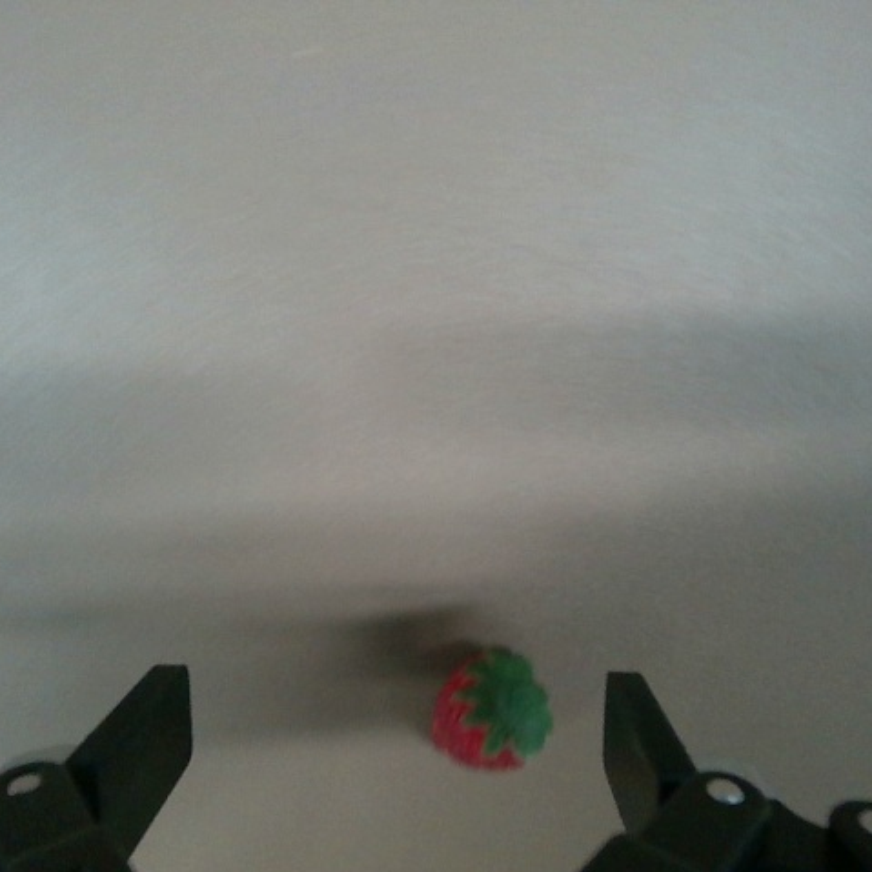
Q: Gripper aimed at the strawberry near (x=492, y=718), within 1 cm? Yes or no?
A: No
